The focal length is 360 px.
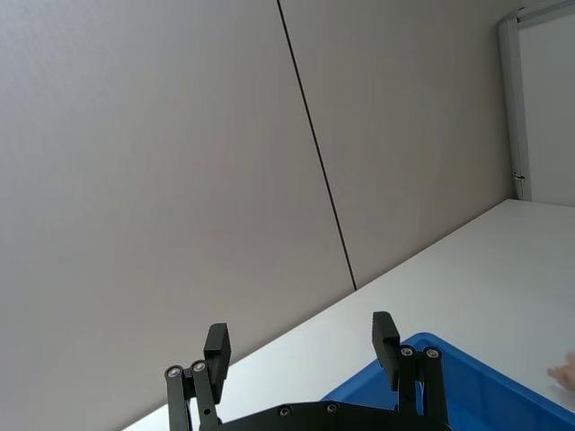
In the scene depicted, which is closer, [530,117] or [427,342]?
[427,342]

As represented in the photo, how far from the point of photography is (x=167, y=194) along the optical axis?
0.445m

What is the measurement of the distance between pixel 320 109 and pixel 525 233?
423 mm

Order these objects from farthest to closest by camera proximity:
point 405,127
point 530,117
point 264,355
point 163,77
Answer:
point 530,117, point 405,127, point 264,355, point 163,77

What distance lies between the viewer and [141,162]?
42.5 cm

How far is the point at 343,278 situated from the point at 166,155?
1.116ft

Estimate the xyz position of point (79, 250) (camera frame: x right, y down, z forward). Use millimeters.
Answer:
(-243, 46, 407)

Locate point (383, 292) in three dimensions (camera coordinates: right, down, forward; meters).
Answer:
(0.151, 0.132, 0.569)

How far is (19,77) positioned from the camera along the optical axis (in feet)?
1.188

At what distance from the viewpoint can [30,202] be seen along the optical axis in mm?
380

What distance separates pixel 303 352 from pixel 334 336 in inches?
2.00

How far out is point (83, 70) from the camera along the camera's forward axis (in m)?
0.386

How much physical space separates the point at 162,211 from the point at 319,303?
28.9 centimetres

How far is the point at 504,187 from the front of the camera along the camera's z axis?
74.8cm

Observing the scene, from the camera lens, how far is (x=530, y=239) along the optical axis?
59.3 centimetres

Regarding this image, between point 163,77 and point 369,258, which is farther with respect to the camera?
point 369,258

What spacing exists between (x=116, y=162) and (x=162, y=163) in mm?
51

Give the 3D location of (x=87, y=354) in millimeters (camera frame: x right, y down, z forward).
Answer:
(-241, 173, 420)

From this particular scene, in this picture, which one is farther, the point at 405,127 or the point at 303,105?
the point at 405,127

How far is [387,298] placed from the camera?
55.1 cm

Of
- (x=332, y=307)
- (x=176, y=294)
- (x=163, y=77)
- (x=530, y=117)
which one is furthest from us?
(x=530, y=117)

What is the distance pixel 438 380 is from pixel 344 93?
470 mm

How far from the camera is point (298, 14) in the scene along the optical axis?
1.603 ft
